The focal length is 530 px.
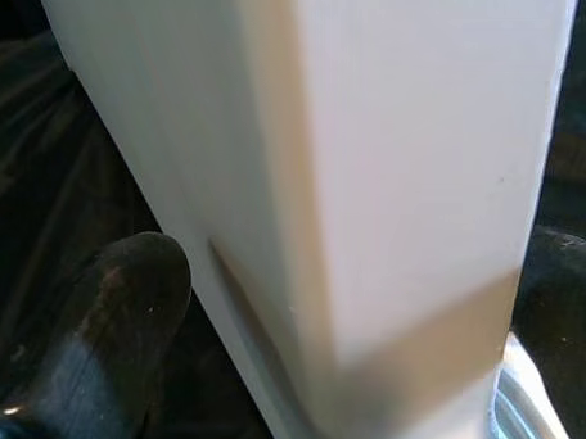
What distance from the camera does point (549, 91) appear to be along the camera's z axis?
0.060 meters

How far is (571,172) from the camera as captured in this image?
0.239 m

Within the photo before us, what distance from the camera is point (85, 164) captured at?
295 millimetres

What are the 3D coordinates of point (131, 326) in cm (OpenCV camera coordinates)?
(-2.2, 1.5, 7.2)

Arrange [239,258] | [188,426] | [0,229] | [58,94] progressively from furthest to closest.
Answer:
[58,94] > [0,229] > [188,426] > [239,258]

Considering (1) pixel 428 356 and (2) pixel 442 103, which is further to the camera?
(1) pixel 428 356

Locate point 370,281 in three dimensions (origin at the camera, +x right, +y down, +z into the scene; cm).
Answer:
(1.0, 0.8, 6.6)

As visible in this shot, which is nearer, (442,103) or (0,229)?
(442,103)

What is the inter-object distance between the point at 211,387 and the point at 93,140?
19.6 cm

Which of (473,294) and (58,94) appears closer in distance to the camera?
(473,294)

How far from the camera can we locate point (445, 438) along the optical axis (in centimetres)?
9.2

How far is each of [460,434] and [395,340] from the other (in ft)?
0.115

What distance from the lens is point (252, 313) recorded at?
10.4 centimetres

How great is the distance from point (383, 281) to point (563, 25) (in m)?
0.036

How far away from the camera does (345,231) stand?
0.061 meters

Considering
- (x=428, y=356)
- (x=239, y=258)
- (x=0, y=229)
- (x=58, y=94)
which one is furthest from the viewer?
(x=58, y=94)

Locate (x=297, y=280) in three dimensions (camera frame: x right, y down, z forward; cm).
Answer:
(0.1, 0.8, 6.6)

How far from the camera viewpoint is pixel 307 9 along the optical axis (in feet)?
0.156

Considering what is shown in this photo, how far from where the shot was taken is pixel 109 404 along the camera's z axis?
0.216 ft

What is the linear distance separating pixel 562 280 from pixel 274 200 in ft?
0.147

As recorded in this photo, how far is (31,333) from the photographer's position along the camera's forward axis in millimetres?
65

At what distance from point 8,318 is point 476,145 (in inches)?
8.12

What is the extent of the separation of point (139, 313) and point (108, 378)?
11 mm
